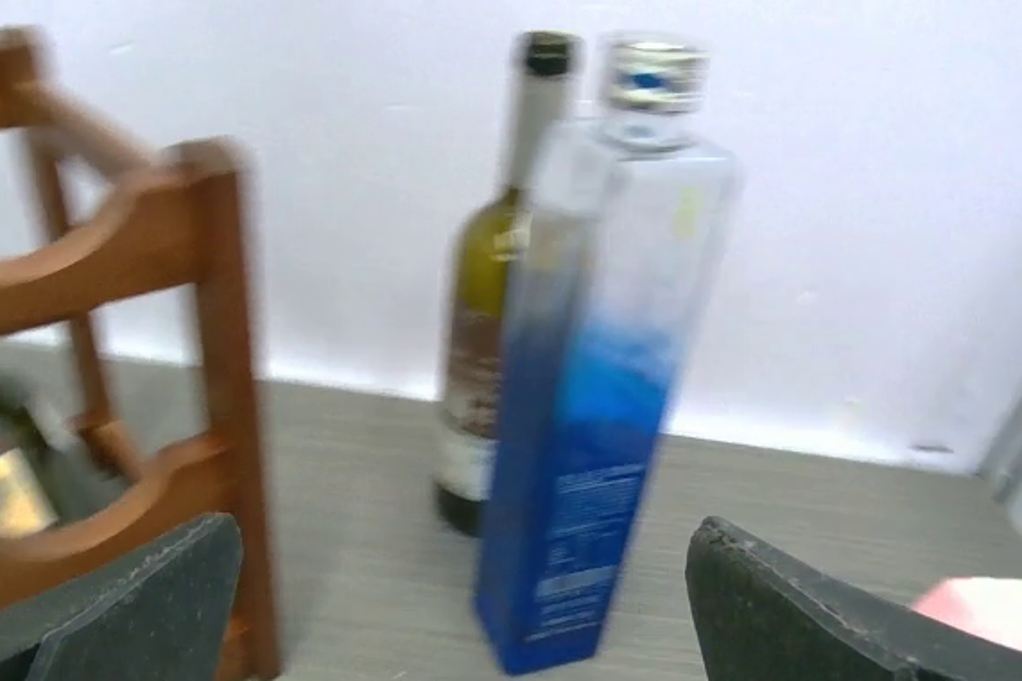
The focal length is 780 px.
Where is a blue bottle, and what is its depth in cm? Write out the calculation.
Pixel: (601, 377)
Edges: (502, 333), (678, 378)
Size in the image = sqrt((678 - 502)^2 + (378 - 333)^2) = 182 px
Physical size: about 7.9 cm
Distance from the camera = focal length * physical size / size in the image = 780 * 7.9 / 182 = 33.9 cm
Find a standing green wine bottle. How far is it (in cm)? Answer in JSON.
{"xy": [490, 303], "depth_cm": 41.1}
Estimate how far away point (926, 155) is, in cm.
51.6
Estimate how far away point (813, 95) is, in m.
0.503
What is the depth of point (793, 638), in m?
0.101
